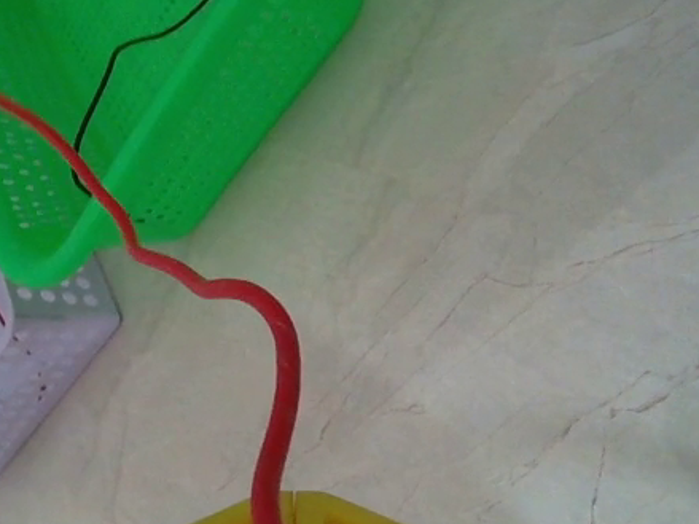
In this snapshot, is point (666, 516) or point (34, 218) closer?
point (666, 516)

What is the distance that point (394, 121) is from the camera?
0.987ft

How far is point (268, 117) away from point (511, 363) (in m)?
0.169

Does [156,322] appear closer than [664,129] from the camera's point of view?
No

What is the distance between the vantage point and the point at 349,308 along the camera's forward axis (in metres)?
0.303

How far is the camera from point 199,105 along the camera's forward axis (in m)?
0.264

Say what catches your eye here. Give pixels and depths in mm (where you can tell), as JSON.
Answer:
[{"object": "green basket", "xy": [292, 0], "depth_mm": 263}, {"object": "red cable", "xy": [279, 400]}]

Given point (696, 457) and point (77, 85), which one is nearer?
point (696, 457)

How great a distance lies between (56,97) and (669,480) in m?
0.431

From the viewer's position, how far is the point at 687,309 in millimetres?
226

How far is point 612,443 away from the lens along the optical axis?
0.233 metres

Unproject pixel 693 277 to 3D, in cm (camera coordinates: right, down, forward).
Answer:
(11.7, 0.6, 22.6)

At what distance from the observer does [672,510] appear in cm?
22.0

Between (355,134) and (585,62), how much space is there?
0.348 feet

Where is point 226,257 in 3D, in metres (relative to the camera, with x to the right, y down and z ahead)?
(-0.070, -0.003, 0.353)

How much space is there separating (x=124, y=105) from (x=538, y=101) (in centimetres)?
28.0

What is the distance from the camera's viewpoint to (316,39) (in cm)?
29.9

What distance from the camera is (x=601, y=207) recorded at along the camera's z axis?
245 millimetres
